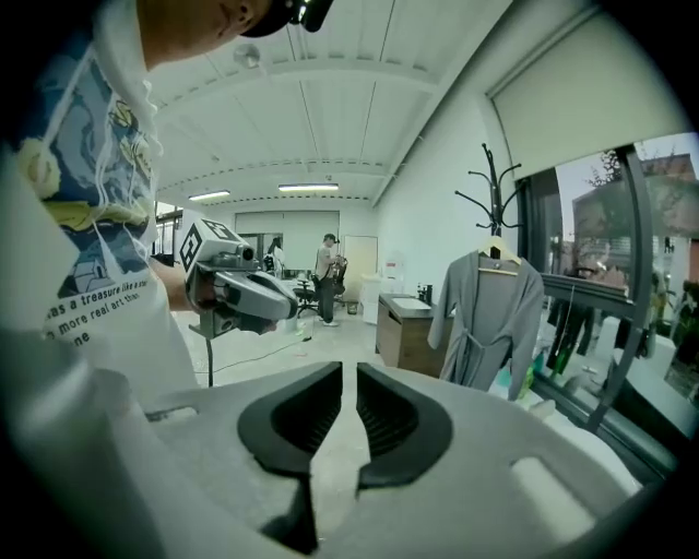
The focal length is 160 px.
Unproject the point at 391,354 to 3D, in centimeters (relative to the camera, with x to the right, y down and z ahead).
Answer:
(35.1, 64.9, 132.6)

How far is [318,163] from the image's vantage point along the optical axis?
2.706 metres

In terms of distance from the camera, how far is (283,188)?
292.3 cm

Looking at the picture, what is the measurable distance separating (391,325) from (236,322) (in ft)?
4.415

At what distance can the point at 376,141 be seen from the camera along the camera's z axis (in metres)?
2.014

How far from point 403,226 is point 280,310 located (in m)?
2.627

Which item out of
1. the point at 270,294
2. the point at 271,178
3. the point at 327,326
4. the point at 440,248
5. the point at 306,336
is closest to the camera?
the point at 270,294

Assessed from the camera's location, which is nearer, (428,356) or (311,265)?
(428,356)

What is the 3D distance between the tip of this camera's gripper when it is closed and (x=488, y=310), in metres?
0.792

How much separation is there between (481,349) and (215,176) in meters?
4.750

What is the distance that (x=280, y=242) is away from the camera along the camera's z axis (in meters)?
4.019

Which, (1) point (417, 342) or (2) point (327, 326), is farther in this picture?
(2) point (327, 326)

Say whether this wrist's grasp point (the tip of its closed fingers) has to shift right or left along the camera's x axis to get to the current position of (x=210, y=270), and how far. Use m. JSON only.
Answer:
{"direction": "left", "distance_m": 0.154}

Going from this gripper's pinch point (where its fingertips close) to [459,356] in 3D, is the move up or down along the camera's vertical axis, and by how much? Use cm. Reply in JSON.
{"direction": "down", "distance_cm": 32.4}

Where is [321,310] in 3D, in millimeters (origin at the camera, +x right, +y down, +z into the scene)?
(-503, 548, 2796)

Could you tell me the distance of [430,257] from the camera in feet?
5.463

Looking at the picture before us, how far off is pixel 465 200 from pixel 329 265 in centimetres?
221.1

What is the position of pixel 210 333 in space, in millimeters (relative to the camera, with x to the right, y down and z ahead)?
(-182, 71, 170)

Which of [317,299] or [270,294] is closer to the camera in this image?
[270,294]

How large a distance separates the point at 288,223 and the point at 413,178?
350.1cm

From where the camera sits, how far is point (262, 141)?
1.891 m

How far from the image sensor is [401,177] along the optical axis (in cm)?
254.0

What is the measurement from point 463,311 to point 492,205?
1.742ft

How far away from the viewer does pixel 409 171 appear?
87.06 inches

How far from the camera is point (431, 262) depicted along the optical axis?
5.362 feet

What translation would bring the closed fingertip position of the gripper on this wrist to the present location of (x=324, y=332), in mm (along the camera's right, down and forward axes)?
(-395, 781, 2375)

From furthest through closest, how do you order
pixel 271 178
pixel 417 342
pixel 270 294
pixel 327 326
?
pixel 271 178, pixel 327 326, pixel 417 342, pixel 270 294
